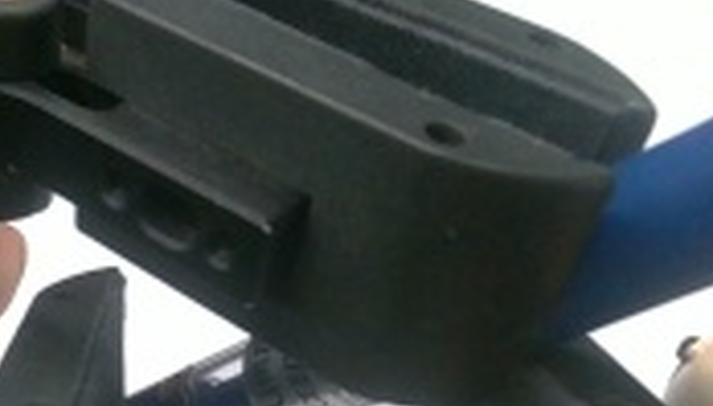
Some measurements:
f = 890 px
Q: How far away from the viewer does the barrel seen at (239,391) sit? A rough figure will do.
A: 0.10 meters
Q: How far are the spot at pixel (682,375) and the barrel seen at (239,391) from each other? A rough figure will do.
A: 0.05 meters
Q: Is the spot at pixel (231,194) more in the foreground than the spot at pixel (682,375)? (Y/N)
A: Y
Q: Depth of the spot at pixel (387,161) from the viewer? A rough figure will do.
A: 0.06 meters
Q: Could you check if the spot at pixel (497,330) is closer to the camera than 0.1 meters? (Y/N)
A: Y
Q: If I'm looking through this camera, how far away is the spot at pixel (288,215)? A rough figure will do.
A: 0.06 meters
